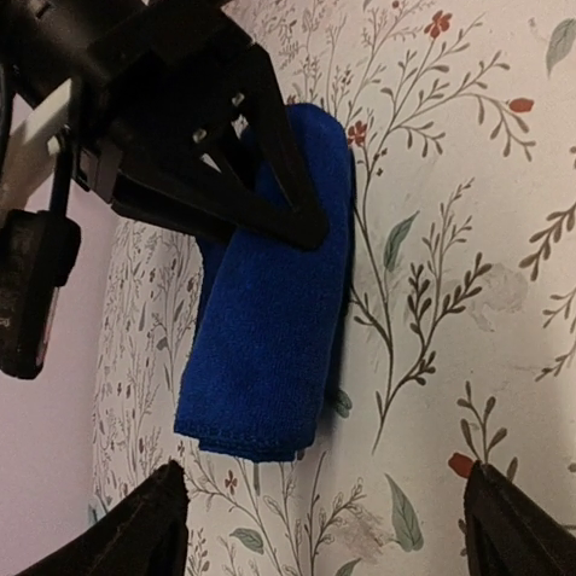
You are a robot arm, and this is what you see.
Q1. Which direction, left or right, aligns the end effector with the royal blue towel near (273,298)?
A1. Left.

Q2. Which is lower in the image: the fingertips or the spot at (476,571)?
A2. The spot at (476,571).

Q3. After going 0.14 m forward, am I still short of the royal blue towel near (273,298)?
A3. Nope.

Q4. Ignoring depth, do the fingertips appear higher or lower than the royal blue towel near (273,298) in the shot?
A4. Lower.

